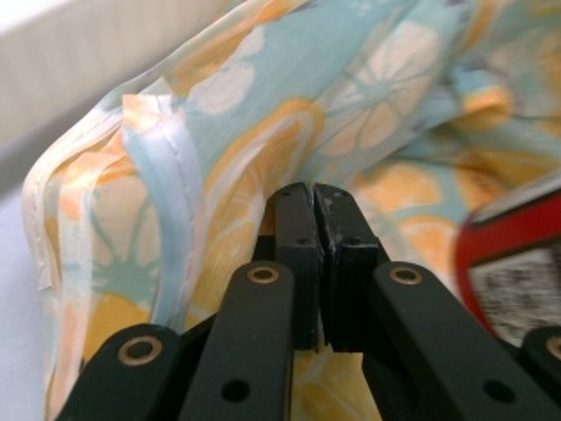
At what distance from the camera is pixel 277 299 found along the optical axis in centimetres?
6.6

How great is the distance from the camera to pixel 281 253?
79 millimetres

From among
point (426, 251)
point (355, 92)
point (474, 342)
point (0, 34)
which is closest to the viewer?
point (474, 342)

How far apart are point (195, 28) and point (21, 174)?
2.92 inches

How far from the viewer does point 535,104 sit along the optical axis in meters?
0.144

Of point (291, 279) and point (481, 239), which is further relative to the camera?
point (481, 239)

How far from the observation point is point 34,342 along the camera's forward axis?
90mm

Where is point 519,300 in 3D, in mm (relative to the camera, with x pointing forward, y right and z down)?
(111, 69, 26)

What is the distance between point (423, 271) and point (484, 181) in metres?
0.099

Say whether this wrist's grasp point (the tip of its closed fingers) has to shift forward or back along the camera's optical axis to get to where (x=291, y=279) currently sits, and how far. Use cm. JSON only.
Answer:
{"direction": "back", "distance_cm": 4.1}

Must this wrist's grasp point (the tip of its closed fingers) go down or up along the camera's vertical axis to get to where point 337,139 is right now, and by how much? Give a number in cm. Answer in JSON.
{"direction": "up", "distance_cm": 2.1}

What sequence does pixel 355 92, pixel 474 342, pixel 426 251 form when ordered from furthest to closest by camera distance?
1. pixel 426 251
2. pixel 355 92
3. pixel 474 342

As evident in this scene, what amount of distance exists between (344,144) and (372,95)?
0.071 feet

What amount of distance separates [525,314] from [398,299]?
69 millimetres

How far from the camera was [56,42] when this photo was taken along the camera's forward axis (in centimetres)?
8.9

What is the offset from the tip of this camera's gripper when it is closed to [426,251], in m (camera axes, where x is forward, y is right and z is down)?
(0.022, 0.044, 0.012)

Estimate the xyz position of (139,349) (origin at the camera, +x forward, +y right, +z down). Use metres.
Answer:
(0.060, -0.022, 0.022)

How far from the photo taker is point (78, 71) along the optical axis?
10.2 centimetres

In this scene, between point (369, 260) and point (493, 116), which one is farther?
point (493, 116)

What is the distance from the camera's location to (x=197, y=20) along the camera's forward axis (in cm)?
12.9

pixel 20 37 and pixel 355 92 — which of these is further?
pixel 355 92

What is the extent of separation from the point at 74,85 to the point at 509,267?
136 millimetres

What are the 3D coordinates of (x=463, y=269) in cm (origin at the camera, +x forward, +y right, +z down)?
(13.0, 6.2, 2.0)

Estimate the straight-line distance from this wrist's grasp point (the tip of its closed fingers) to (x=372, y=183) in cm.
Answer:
3.6

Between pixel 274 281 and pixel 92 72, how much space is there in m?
0.082

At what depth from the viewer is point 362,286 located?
3.16 inches

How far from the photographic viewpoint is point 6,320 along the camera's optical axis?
0.090m
